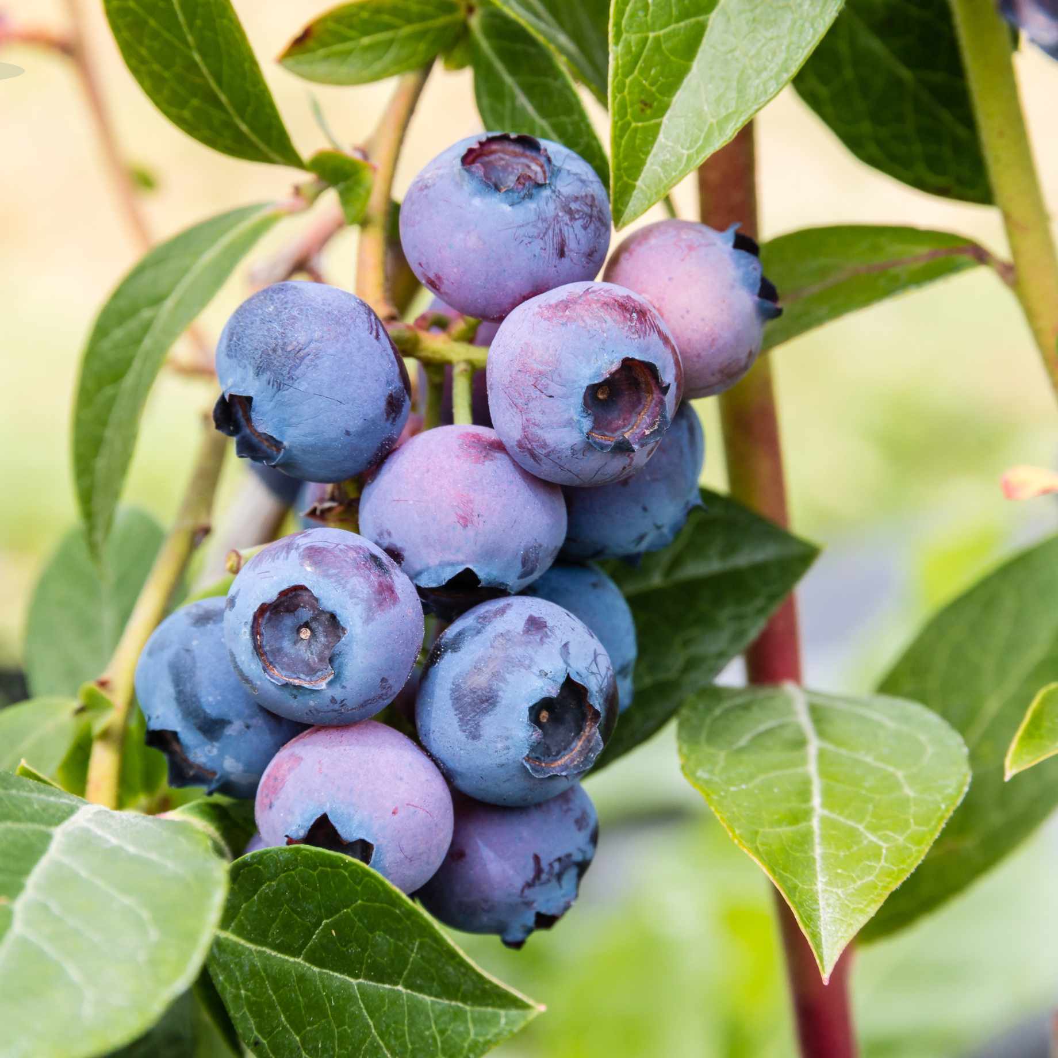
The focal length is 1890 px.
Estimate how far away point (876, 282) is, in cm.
18.3
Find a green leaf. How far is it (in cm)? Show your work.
Location: (146, 348)
Endpoints: (89, 545), (241, 209)
Size in the image = √((241 − 89)² + (545 − 209)²) = 369 px
Physical size ≈ 3.5 cm
Depth = focal length × physical size / size in the image = 1890 × 3.5 / 369 = 17.9 cm
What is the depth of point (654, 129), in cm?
13.5
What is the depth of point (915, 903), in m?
0.21
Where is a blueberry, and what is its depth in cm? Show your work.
Location: (503, 221)
Endpoints: (402, 242), (608, 202)
Size in the image = √((608 − 402)² + (242 − 202)²) = 210 px
Physical size ≈ 1.5 cm
Depth = focal length × physical size / size in the image = 1890 × 1.5 / 210 = 13.5 cm
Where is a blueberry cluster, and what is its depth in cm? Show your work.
Location: (460, 535)
Endpoints: (346, 852), (594, 172)
Size in the image = √((594 − 346)² + (852 − 172)²) = 724 px
Physical size ≈ 5.2 cm
Depth = focal length × physical size / size in the image = 1890 × 5.2 / 724 = 13.6 cm
